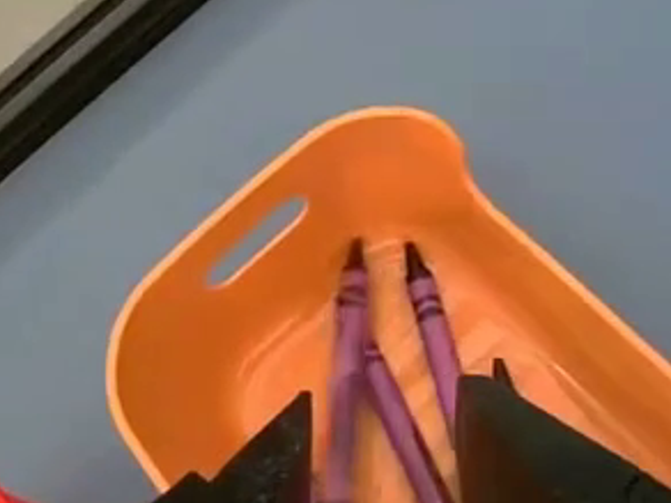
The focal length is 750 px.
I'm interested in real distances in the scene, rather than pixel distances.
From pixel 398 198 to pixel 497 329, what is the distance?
0.155ft

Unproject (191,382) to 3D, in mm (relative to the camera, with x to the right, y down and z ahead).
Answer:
(-39, 36, 200)

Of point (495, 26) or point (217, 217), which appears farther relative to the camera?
point (495, 26)

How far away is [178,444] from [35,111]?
0.142 m

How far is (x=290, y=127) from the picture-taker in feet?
0.836

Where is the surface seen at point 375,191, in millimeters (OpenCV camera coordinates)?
(11, -16, 205)

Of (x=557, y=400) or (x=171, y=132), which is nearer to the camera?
(x=557, y=400)

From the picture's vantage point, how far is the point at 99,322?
24.2cm

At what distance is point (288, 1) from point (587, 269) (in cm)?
14.1

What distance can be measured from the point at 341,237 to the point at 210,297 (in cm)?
4.4

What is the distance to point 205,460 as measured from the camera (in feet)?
0.625

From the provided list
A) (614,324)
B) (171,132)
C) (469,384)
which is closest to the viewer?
(469,384)

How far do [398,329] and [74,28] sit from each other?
157 mm

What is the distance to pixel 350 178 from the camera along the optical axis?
0.648 feet

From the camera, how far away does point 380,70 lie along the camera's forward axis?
0.256 metres

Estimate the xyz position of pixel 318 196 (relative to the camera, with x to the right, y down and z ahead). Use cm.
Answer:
(-0.5, -1.4, 19.7)

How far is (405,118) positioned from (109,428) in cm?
13.4

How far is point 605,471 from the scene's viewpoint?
0.074m

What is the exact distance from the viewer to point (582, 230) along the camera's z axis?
226 mm

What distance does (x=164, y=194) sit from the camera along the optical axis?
0.254 meters

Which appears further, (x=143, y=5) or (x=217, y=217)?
(x=143, y=5)

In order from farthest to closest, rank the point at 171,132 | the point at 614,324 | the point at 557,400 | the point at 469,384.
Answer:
the point at 171,132 → the point at 557,400 → the point at 614,324 → the point at 469,384

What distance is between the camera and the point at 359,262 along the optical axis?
221mm
